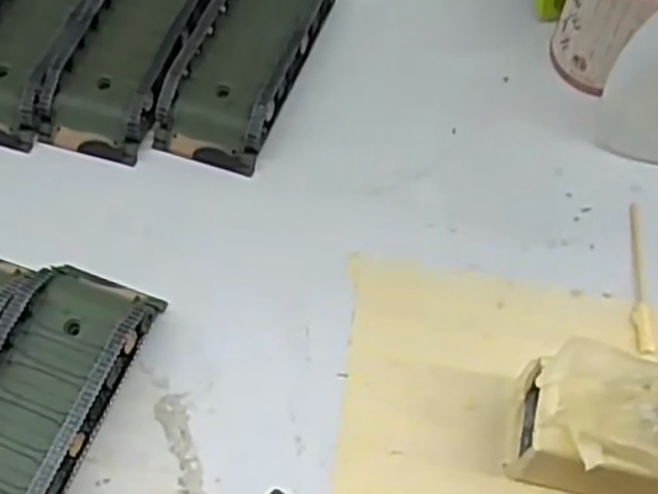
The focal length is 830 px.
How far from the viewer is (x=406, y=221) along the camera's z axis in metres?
0.31

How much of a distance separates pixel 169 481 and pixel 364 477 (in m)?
0.06

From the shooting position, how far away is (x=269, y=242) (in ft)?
1.01

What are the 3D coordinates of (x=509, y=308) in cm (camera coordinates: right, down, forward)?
(6.2, 2.2, 29.5)

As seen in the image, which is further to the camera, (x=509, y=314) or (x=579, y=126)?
(x=579, y=126)

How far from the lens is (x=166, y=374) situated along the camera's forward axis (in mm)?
279

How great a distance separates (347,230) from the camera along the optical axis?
31.0 centimetres

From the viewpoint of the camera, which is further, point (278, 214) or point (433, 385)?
point (278, 214)

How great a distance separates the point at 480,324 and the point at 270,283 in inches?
2.95

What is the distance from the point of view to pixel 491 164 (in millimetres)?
326

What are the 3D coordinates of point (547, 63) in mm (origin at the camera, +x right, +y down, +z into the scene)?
(87, -73, 347)

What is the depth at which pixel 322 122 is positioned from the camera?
1.102 feet

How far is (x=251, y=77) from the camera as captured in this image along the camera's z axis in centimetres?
33.1

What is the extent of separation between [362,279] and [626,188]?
0.10 m

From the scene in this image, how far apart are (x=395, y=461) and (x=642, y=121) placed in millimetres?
150

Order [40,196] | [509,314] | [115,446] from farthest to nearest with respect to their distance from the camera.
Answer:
[40,196] > [509,314] > [115,446]

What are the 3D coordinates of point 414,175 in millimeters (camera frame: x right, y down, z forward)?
(32, -27, 325)

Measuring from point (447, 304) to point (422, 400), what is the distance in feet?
0.12

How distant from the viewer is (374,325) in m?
0.29

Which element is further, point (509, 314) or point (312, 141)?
point (312, 141)

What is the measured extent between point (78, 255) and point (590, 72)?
0.21m

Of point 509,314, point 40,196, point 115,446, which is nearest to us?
point 115,446

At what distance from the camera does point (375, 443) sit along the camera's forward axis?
0.27 m
